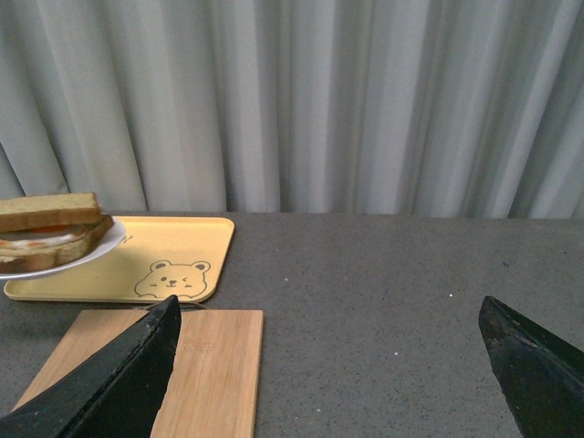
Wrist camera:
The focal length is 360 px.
Q1. So how far away from us is the bread near (69, 209) in this picture? Reply in plain English.
A1. Along the camera's viewing axis, the bread near (69, 209) is 0.427 meters out.

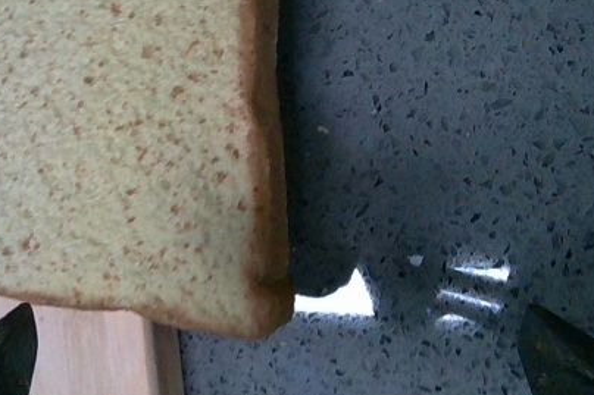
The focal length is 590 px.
Q2. So how far away from us is the bread in this picture? Reply in plain English.
A2. Along the camera's viewing axis, the bread is 0.166 meters out.

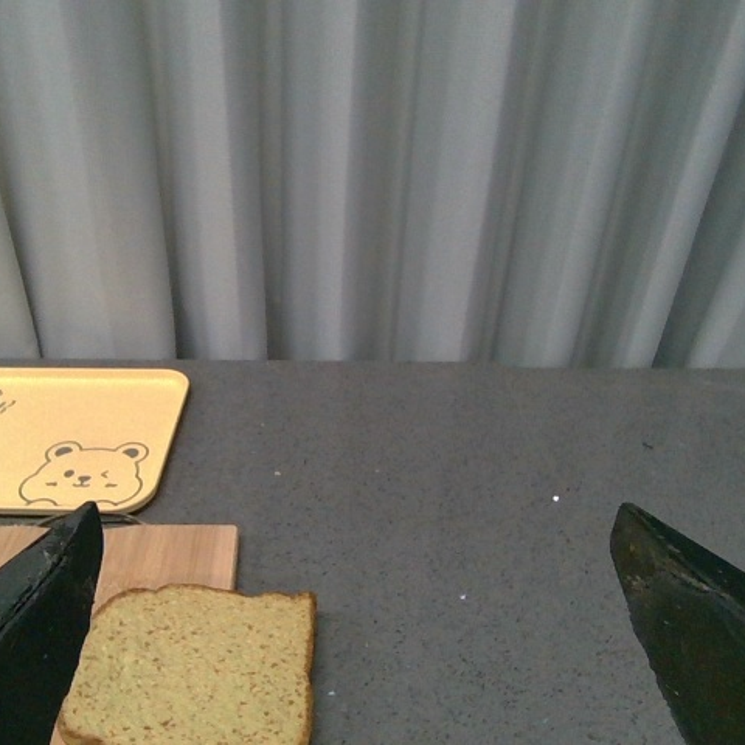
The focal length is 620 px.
Q3. So how far away from us is the bread near (185, 663) in this picture? Reply in plain English.
A3. Along the camera's viewing axis, the bread near (185, 663) is 0.362 meters out.

